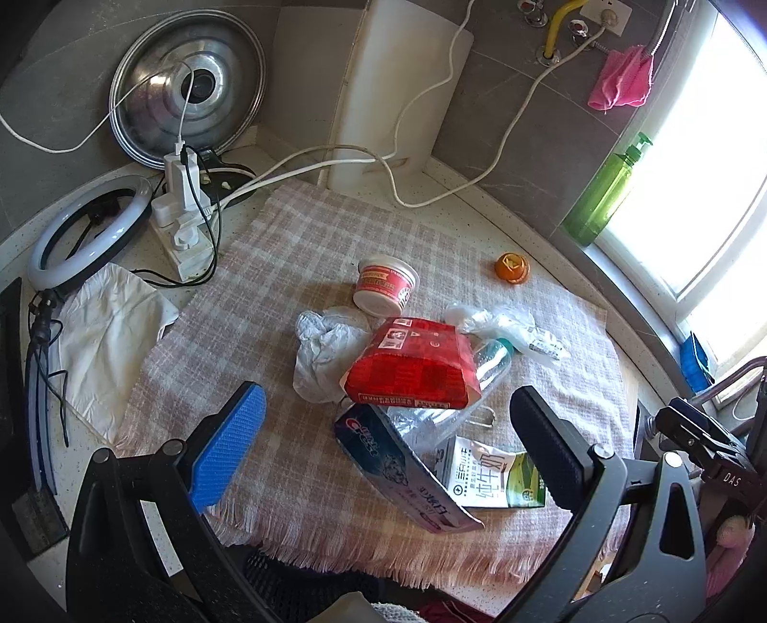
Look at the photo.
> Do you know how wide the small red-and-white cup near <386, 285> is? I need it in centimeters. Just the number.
6.0
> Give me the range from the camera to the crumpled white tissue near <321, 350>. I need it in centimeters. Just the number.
27.0
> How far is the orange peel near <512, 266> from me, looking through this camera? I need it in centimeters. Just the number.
44.9
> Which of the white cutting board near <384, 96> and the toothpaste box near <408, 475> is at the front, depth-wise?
toothpaste box
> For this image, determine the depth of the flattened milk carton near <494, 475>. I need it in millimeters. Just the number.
221
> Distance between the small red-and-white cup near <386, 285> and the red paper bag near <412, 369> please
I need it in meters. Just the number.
0.126
